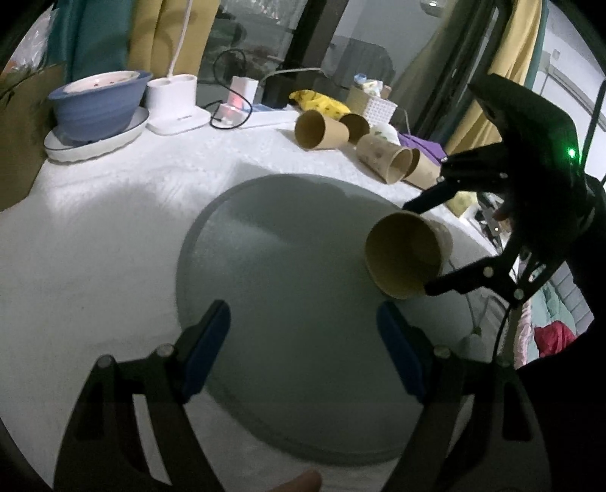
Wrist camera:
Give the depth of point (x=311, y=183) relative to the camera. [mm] It's 282 millimetres away.
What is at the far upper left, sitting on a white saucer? A blue pot
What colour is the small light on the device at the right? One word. Green
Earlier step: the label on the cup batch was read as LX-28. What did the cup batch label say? LX-28
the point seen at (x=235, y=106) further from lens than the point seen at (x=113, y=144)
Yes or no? Yes.
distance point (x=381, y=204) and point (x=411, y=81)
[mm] About 911 millimetres apart.
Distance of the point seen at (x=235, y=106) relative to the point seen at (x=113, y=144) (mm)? Roughly 223 millimetres in a straight line.
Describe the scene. A white-covered table holds a round grey mat, with a black gripper at the right by a brown paper cup. More paper cups, a blue pot and some cables sit towards the back, near a window with yellow curtains. Two dark gripper fingers reach in from the bottom of the view.
